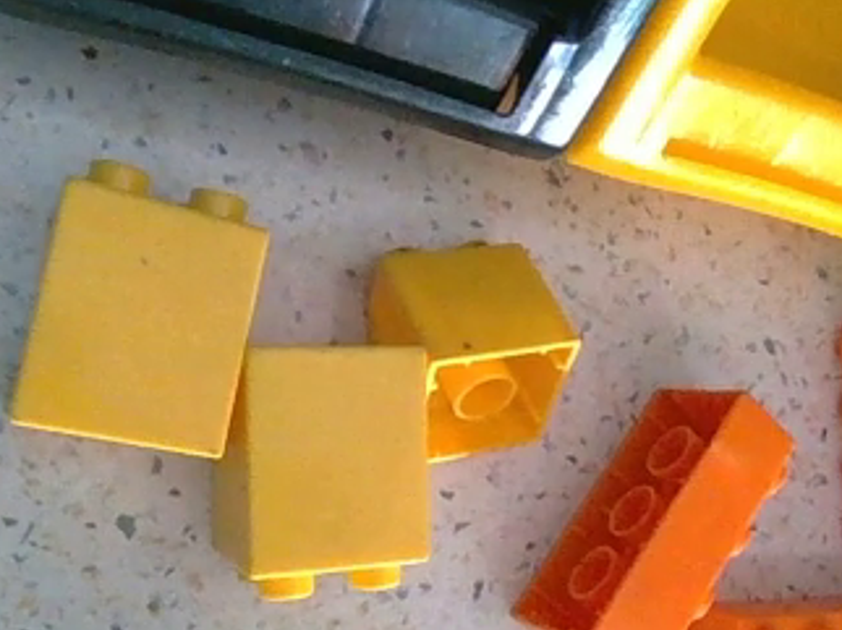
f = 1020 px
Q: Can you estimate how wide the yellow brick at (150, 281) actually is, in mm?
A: 31 mm wide.
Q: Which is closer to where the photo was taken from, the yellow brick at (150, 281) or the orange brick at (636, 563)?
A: I'd say the yellow brick.
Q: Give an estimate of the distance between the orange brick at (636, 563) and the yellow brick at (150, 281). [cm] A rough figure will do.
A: 10 cm
